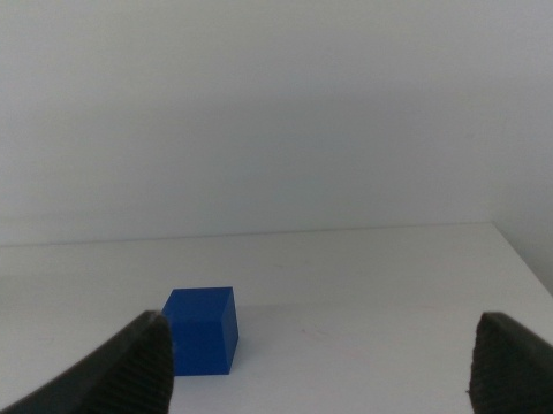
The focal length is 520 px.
Identify whichever of the blue cube @ (202, 329) and pixel (507, 94) lies farther from the camera.
Answer: Pixel (507, 94).
Would you say pixel (424, 166) lies more than 16 inches from where the camera is? Return a boolean.
Answer: True
Tell me how far it is between pixel (45, 55) and the blue cube @ (202, 329).
Answer: 16.2 inches.
At what distance from the camera does pixel (388, 258) appear?
Answer: 23.0 inches.
Calculate the distance from pixel (388, 258) to pixel (424, 166).
Answer: 5.2 inches.
Quick check: how far is pixel (386, 96) from pixel (332, 339)?
Answer: 12.0 inches.
Pick the nearer of pixel (45, 55) and pixel (482, 338).
Answer: Pixel (482, 338).
Depth to pixel (386, 96), please.
Answer: 24.0 inches.
